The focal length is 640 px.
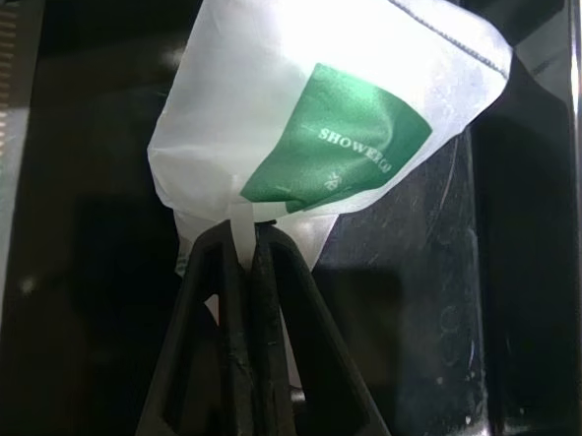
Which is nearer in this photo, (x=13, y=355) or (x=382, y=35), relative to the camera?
(x=382, y=35)

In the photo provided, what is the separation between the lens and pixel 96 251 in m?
0.15

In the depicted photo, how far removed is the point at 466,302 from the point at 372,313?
0.02 meters

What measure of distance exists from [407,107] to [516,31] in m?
0.04

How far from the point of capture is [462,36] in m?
0.12

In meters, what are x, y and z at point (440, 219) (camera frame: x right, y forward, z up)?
(0.036, 0.163, -0.001)

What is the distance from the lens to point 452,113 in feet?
0.42

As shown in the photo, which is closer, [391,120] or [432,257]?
[391,120]

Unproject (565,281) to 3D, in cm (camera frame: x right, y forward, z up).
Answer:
(5.4, 13.6, -1.3)

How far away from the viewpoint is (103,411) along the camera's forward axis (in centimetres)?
15.8

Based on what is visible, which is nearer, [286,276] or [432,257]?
[286,276]

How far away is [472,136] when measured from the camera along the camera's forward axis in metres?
0.16

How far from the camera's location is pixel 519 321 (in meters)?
0.15

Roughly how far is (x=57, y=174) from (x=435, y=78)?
85 millimetres

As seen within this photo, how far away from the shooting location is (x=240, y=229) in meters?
0.12

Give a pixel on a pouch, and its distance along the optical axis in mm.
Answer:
[322,123], 111 mm

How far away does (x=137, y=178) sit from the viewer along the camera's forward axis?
0.494ft

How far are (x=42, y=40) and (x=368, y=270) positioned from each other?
0.09 metres
